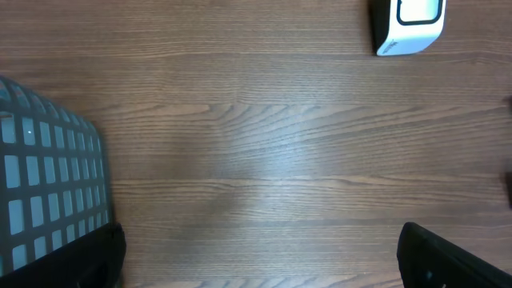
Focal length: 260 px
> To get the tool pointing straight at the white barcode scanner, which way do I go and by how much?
Right 0.23 m, up 0.07 m
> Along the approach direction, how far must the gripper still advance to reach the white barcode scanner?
Approximately 0.37 m
